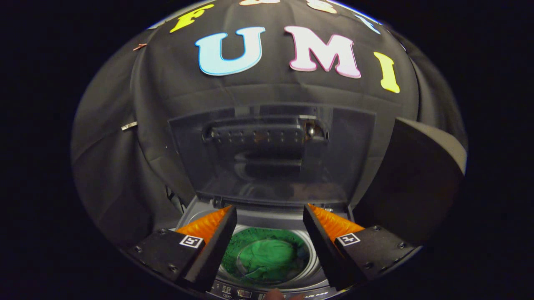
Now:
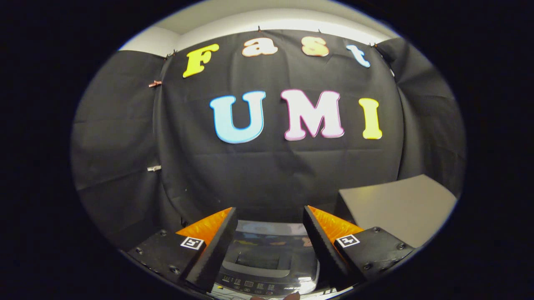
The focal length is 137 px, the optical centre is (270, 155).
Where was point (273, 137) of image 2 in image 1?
[273, 68]
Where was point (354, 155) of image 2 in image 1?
[372, 103]
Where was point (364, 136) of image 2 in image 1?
[382, 85]
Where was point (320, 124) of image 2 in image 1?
[334, 60]
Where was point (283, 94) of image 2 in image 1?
[287, 28]
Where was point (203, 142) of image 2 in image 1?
[183, 82]
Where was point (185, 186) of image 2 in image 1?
[164, 143]
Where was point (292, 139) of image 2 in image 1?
[300, 69]
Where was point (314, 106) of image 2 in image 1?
[326, 43]
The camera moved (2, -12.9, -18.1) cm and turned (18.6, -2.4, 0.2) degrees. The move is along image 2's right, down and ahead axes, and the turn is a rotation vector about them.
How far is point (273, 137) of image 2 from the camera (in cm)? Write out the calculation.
Match in image 1: (273, 68)
Lens distortion: too large to triangulate
Depth ≈ 73.5 cm
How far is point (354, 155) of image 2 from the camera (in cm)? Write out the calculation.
Match in image 1: (372, 103)
Lens distortion: too large to triangulate
Depth ≈ 73.0 cm
